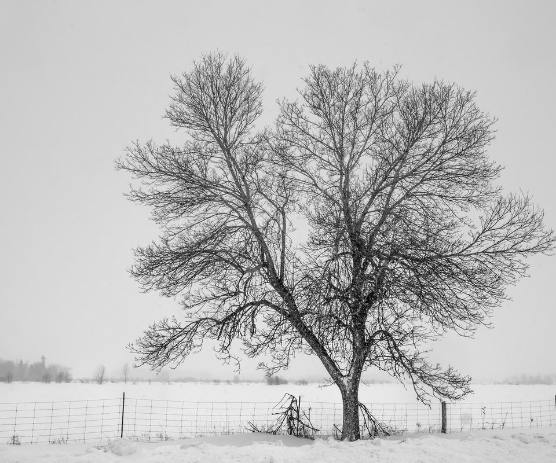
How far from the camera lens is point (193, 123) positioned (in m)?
13.6

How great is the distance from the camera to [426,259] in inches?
429

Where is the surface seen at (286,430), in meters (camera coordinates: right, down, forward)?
(0.25, 5.54, 12.51)

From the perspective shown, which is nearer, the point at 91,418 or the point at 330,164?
the point at 330,164

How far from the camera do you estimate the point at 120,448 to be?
614 centimetres

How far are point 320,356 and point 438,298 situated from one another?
3.40 meters

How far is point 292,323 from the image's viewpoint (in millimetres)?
11703

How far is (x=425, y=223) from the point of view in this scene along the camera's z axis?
1145cm

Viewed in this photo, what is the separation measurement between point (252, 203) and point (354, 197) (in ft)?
9.48

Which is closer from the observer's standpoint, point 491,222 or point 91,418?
point 491,222

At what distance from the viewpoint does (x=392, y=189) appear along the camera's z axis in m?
12.6

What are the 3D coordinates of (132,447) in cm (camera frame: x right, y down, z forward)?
(-200, 297, 617)

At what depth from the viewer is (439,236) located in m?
11.1

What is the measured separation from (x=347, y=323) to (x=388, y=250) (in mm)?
2078

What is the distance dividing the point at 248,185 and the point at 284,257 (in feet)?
7.65

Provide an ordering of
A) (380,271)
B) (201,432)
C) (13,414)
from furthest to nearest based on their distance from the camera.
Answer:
(13,414) > (201,432) > (380,271)

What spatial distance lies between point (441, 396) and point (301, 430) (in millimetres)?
3917

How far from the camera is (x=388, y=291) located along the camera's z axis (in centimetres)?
1059

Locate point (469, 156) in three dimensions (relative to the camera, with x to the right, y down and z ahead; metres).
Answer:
(5.38, -2.10, 12.59)

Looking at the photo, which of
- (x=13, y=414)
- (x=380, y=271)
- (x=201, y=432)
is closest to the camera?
(x=380, y=271)

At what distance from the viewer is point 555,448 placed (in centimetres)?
802

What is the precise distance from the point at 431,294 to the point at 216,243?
5797 mm

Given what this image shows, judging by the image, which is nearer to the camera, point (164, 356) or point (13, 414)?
point (164, 356)
